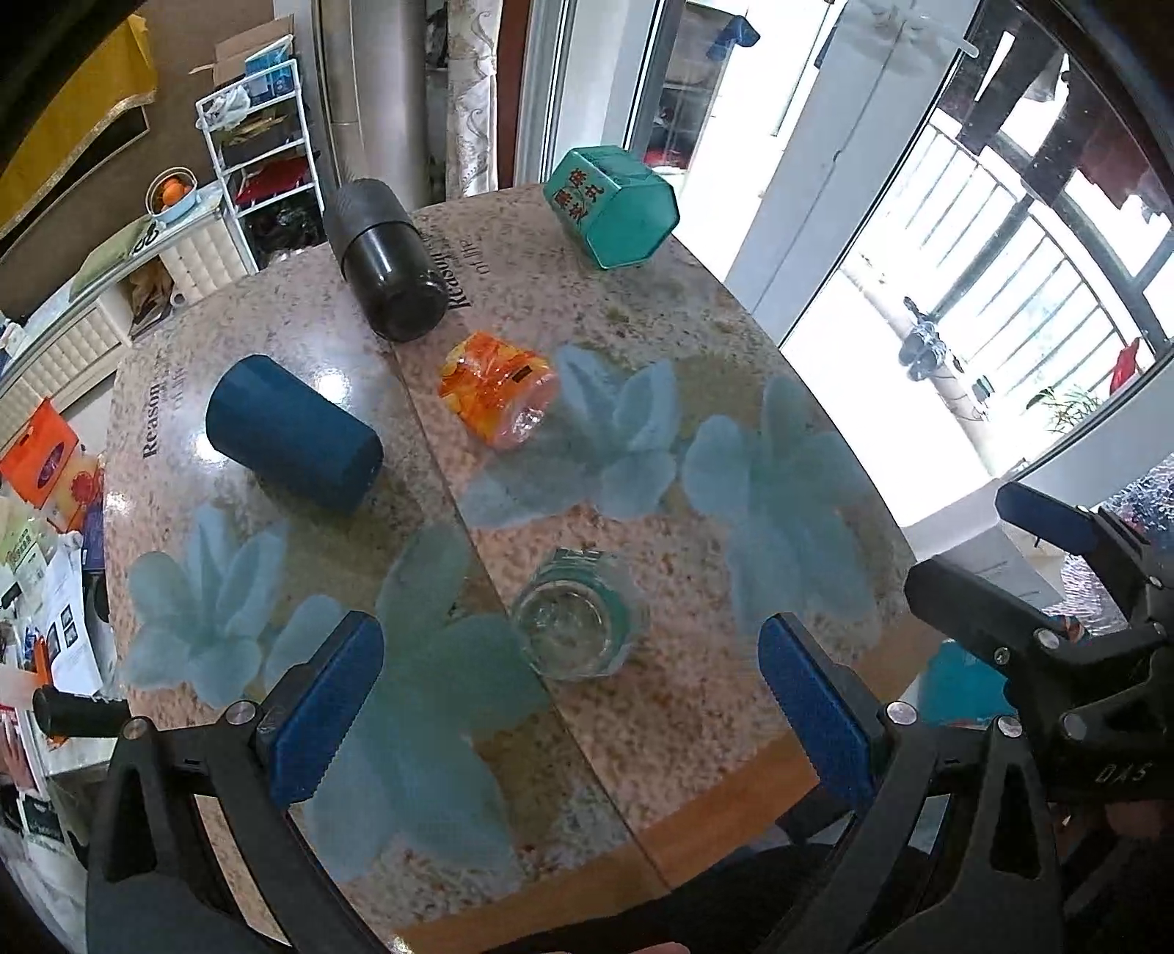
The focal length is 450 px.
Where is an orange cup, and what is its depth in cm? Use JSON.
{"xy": [495, 389], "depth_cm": 25.6}
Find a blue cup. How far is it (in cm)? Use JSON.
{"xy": [293, 433], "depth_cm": 22.9}
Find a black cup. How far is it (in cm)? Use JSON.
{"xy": [385, 264], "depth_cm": 28.7}
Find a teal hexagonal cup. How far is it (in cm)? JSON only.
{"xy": [613, 205], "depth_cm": 33.0}
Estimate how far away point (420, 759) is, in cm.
22.3
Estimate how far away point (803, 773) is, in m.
0.241
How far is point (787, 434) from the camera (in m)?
0.354
